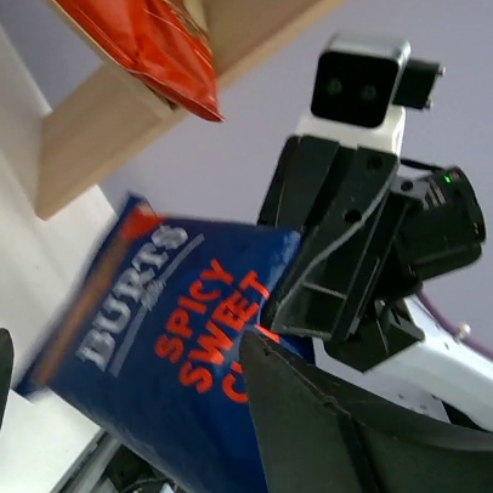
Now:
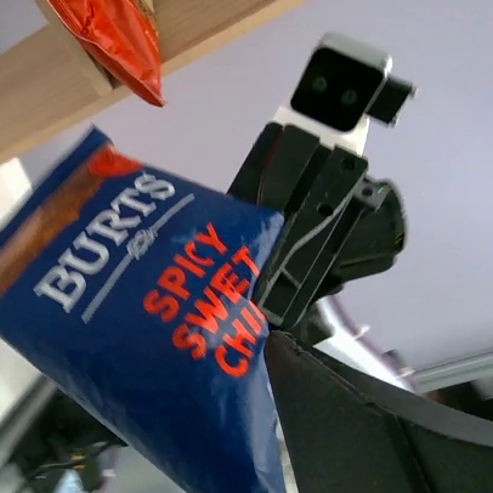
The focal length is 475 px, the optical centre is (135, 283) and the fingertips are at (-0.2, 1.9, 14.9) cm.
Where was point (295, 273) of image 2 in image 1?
[333, 285]
